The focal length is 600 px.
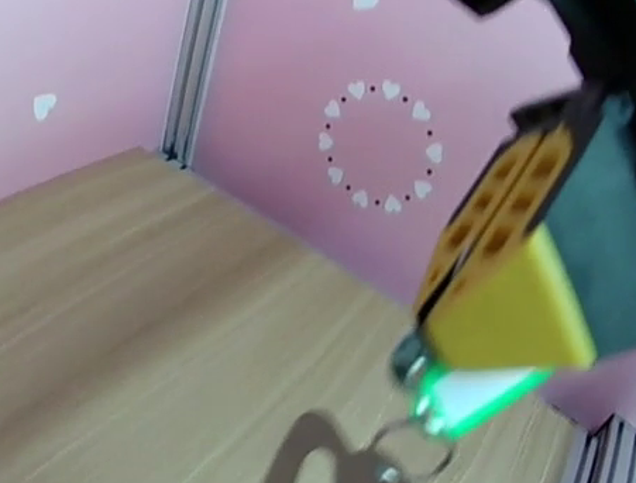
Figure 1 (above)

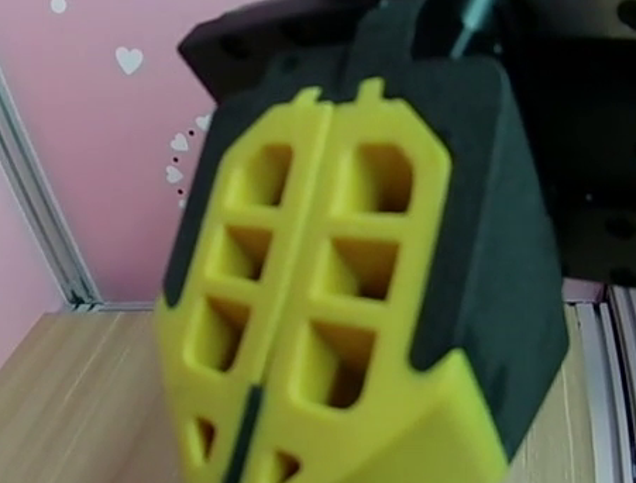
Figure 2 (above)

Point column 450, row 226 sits 2.6 inches from the camera.
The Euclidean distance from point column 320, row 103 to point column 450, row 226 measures 1.2 inches.
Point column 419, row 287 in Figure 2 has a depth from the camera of 2.6 inches.
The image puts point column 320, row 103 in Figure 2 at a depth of 3.4 inches.
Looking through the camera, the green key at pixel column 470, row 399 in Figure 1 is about 5.7 inches away.
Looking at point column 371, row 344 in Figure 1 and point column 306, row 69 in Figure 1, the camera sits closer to point column 371, row 344 in Figure 1.
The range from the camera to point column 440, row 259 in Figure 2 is 2.6 inches.
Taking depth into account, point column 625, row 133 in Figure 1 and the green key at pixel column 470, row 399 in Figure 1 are 3.1 inches apart.
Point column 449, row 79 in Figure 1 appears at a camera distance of 26.5 inches.
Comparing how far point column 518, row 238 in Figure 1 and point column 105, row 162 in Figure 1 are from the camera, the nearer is point column 518, row 238 in Figure 1.
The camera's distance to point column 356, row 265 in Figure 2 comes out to 3.0 inches.
